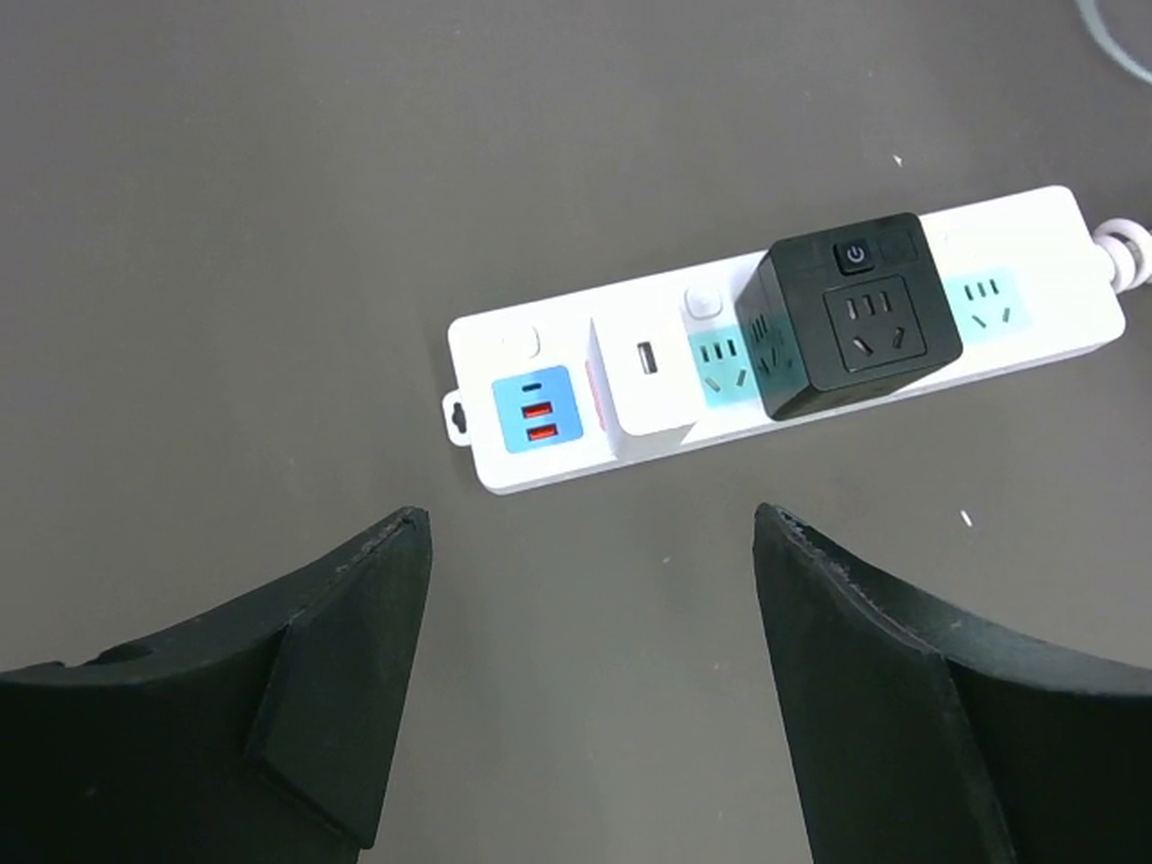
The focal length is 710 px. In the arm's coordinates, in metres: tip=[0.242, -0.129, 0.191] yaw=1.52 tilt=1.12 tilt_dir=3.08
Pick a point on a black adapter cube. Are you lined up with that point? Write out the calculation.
Black adapter cube: pixel (857, 326)
Spot straight below the gripper: (585, 571)
Offset right in the picture ≈ 0.097 m
Offset up in the picture ≈ 0.080 m
Picture right, in the arm's axes = (cos(yaw), sin(yaw)) = (cos(1.52), sin(1.52)) = (0.051, 0.999)
Picture up, in the arm's axes = (-sin(yaw), cos(yaw)) = (-0.999, 0.051)
Move = offset right · picture right + offset up · picture up = 0.097 · (0.051, 0.999) + 0.080 · (-0.999, 0.051) = (-0.075, 0.101) m
Goal = tip + move = (0.242, -0.129) + (-0.075, 0.101) = (0.167, -0.028) m
Distance to move = √((-0.075)² + 0.101²) = 0.126 m
Lined up (within 0.02 m)? 0.126 ≥ 0.02, so no
